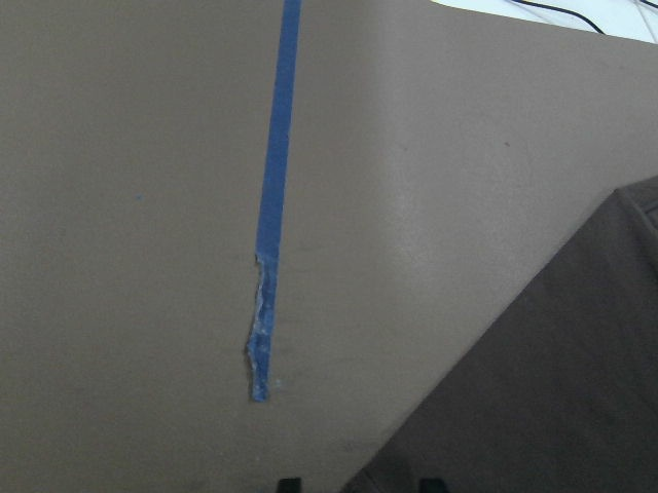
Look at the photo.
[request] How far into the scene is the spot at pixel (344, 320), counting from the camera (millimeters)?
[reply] The spot at pixel (344, 320) lies at roughly 190mm from the camera.
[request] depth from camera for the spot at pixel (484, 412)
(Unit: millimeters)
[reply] The photo places the spot at pixel (484, 412) at a depth of 181mm.
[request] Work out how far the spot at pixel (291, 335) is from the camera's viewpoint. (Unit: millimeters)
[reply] The distance from the camera to the spot at pixel (291, 335) is 183mm.
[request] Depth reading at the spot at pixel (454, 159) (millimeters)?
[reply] The spot at pixel (454, 159) sits 244mm from the camera.
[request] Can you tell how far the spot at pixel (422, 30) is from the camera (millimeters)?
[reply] The camera depth at the spot at pixel (422, 30) is 294mm.
